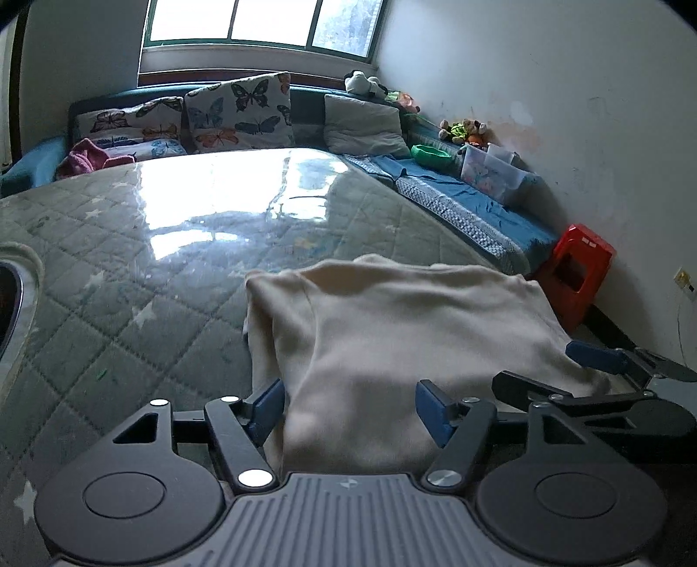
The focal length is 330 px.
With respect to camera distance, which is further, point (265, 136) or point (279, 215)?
point (265, 136)

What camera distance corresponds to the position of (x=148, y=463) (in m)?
0.059

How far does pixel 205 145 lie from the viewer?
4.638 ft

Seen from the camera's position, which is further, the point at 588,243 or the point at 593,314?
the point at 593,314

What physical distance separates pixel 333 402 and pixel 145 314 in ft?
0.474

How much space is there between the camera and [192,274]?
9.05 inches

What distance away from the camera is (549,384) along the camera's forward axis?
0.194 metres

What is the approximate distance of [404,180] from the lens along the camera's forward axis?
1.583m

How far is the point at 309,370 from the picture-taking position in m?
0.157

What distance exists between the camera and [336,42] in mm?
2144

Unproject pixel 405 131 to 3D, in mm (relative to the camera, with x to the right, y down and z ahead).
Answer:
(413, -1282, 2090)

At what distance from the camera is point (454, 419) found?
10.0 centimetres

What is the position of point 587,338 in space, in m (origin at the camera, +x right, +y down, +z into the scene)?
(1.378, 0.181, 1.490)

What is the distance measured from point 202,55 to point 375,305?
256.3 centimetres

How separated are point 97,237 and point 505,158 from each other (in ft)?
6.354

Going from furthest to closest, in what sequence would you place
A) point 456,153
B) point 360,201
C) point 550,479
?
point 456,153 → point 360,201 → point 550,479

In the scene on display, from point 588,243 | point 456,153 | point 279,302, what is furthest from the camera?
point 456,153

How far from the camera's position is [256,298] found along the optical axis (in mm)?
191

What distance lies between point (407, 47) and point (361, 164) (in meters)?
1.524

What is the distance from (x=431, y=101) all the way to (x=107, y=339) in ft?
8.603

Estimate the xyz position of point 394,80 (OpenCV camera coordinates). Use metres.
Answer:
(0.393, -1.969, 2.288)

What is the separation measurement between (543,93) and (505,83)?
28.7cm

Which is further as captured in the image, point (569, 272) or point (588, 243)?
point (569, 272)
